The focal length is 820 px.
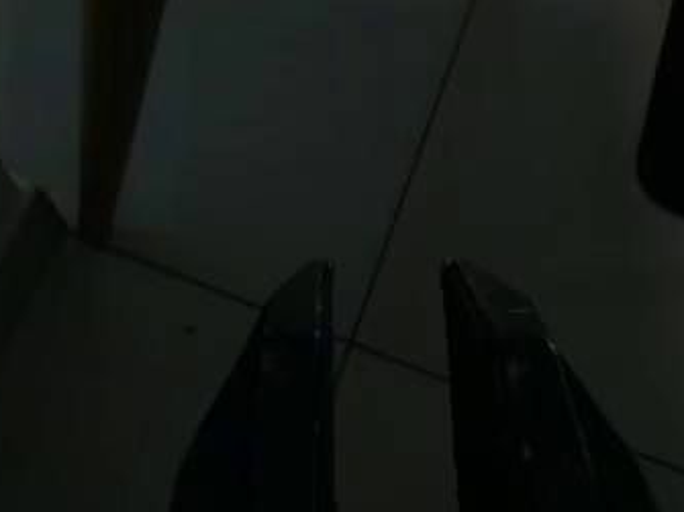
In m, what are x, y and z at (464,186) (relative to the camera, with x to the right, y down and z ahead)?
(0.109, -0.061, 0.743)

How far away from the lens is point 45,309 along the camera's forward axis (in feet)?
2.15

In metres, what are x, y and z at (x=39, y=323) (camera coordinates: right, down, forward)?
(-0.238, 0.053, 0.653)

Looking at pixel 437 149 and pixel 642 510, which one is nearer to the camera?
pixel 642 510

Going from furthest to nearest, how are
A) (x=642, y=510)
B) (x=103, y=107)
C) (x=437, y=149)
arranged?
(x=437, y=149)
(x=103, y=107)
(x=642, y=510)

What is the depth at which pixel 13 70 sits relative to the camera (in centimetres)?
72.9

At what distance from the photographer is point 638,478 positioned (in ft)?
0.25

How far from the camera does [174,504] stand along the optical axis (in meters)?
0.08

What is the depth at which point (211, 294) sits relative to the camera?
68.3 cm

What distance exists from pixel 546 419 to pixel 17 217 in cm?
59.7

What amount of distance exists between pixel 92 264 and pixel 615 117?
0.49 meters

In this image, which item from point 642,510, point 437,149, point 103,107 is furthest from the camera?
point 437,149

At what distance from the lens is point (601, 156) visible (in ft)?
2.52

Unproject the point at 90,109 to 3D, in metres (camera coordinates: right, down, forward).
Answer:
(-0.164, -0.095, 0.536)

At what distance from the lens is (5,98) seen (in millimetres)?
727

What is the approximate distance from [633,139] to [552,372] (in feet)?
2.45

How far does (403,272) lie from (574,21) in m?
0.31

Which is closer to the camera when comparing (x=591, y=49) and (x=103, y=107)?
(x=103, y=107)

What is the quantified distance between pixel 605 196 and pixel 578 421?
71.7 centimetres

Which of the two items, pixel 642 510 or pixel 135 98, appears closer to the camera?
pixel 642 510

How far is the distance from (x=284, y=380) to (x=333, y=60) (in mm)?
697

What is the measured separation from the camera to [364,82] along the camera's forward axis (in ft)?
2.48

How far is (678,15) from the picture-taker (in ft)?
2.68
